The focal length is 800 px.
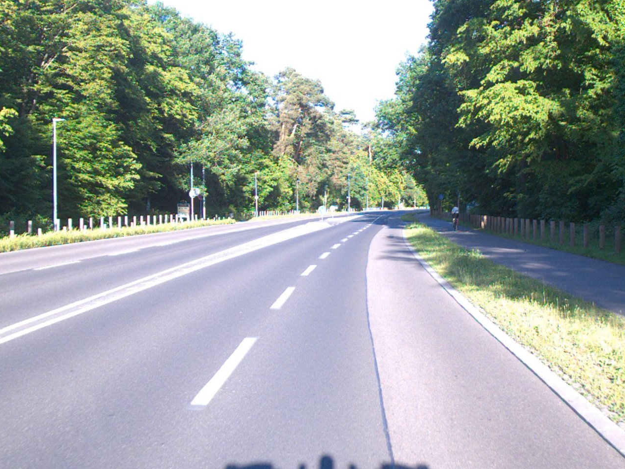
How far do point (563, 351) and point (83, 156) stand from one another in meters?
44.8

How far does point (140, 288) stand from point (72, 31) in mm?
36152

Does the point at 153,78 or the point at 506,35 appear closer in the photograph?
the point at 506,35

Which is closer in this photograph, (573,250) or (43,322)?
(43,322)

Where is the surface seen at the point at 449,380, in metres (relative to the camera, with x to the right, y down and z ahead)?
(1.21, 1.21, 6.95)

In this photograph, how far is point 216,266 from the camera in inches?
763

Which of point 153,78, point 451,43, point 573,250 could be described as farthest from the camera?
point 153,78

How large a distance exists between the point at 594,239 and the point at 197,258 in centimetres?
1373

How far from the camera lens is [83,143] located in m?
52.4

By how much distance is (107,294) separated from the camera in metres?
13.5

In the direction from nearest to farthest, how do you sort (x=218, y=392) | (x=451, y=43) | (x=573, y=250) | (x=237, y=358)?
(x=218, y=392), (x=237, y=358), (x=573, y=250), (x=451, y=43)

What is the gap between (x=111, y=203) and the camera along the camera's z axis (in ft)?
172

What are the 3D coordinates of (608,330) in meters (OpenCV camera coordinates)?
(3.52, 1.10, 9.33)

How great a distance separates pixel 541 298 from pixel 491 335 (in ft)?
10.2

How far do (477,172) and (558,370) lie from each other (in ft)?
156

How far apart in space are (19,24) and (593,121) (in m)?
32.3

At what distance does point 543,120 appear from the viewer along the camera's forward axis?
3530 cm

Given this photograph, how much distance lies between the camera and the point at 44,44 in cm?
4810

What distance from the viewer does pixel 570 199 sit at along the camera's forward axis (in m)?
36.6

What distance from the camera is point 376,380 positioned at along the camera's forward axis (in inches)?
274

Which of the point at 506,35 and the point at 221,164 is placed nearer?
the point at 506,35

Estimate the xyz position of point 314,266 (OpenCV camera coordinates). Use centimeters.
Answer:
(6, 75, 1976)

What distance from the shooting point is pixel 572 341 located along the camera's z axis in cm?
891
